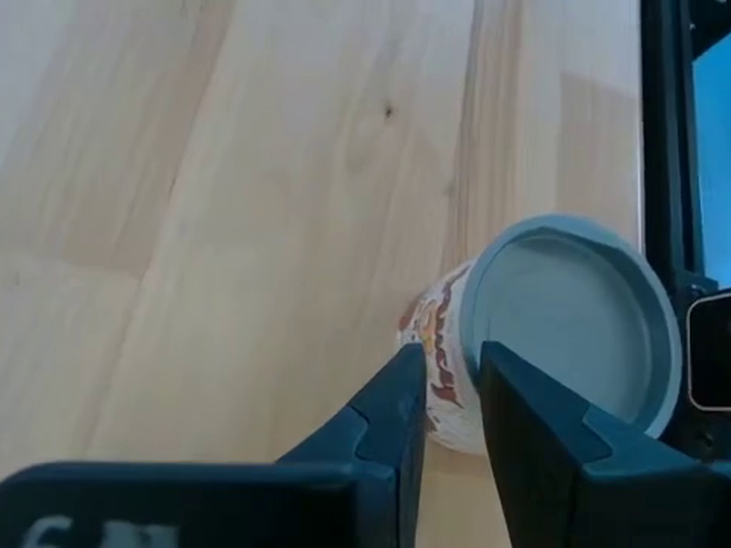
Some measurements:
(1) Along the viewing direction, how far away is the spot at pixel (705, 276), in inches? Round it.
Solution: 8 inches
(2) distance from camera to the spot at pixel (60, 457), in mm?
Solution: 135 millimetres
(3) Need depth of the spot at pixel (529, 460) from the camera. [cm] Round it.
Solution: 7 centimetres
